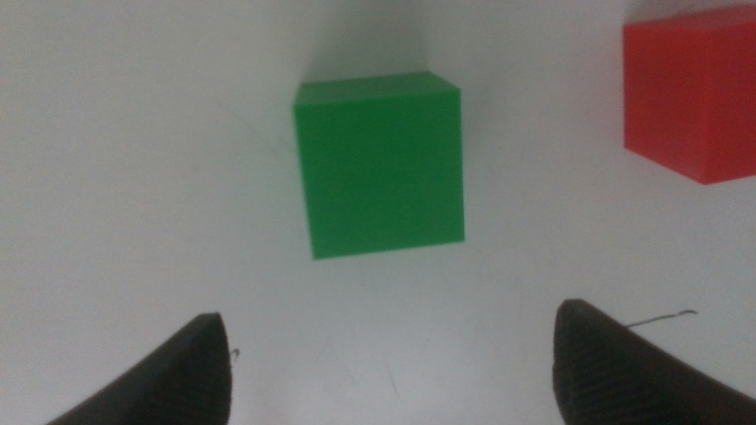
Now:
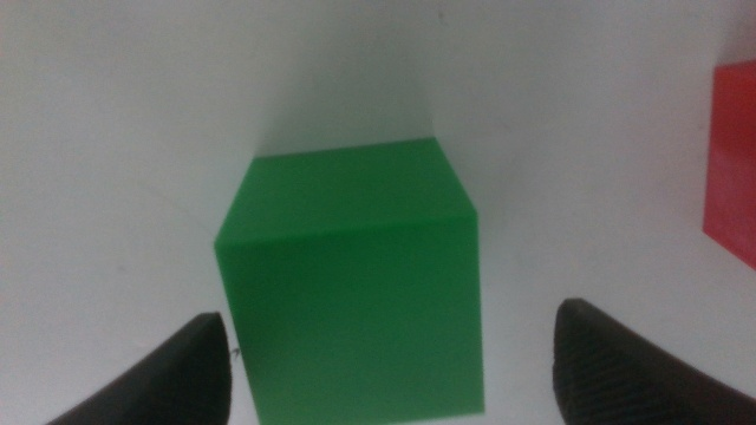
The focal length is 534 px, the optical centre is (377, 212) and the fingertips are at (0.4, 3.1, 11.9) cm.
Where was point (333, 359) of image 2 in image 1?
[360, 194]
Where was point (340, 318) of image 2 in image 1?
[366, 163]
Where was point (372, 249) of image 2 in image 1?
[389, 115]
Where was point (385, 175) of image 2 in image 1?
[396, 85]
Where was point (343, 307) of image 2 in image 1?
[368, 155]
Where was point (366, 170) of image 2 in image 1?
[382, 84]
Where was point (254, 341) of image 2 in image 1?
[315, 175]
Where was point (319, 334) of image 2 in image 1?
[352, 175]
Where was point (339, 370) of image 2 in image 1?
[364, 202]
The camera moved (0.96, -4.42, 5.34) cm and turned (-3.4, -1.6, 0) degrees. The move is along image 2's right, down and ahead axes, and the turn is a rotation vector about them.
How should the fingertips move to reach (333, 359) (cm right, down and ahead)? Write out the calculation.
Same point in image 1: (360, 194)
Lens distortion: small
Without the rotation = (360, 194) rotated by (3.4, 1.6, 0) degrees = (375, 162)
Disparity in y = 162 - 359 = -197 px
Pixels from centre = 162 - 212 = -50 px
Depth = (focal length · move down - pixels from centre · move ahead) / disparity = (534 · (-4.42) - (-50) · 5.34) / (-197) = (-2360.28 - (-267)) / (-197) = -2093.28 / (-197) = 10.6 cm
Right of the camera = (x - centre x) · depth / focal length = (333 - 377) · 10.6 / 534 = -0.9 cm
Down from the camera = (y - centre y) · depth / focal length = (359 - 212) · 10.6 / 534 = 2.9 cm
Offset = (right, down, depth) - fingertips = (-0.9, 2.9, 10.6) - (0.4, 3.1, 11.9) = (-1.3, -0.2, -1.3) cm
Would closing now pinch that exact spot? yes
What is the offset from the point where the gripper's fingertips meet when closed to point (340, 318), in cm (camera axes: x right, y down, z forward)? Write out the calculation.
Same point in image 1: (366, 163)
Lens distortion: small
Without the rotation = (366, 163) rotated by (3.4, 1.6, 0) degrees = (381, 131)
Disparity in y = 131 - 318 = -187 px
Pixels from centre = 131 - 212 = -81 px
Depth = (focal length · move down - pixels from centre · move ahead) / disparity = (534 · (-4.42) - (-81) · 5.34) / (-187) = (-2360.28 - (-432.54)) / (-187) = -1927.74 / (-187) = 10.3 cm
Right of the camera = (x - centre x) · depth / focal length = (340 - 377) · 10.3 / 534 = -0.7 cm
Down from the camera = (y - centre y) · depth / focal length = (318 - 212) · 10.3 / 534 = 2.0 cm
Offset = (right, down, depth) - fingertips = (-0.7, 2.0, 10.3) - (0.4, 3.1, 11.9) = (-1.1, -1.1, -1.6) cm
Would closing now pinch that exact spot? maybe
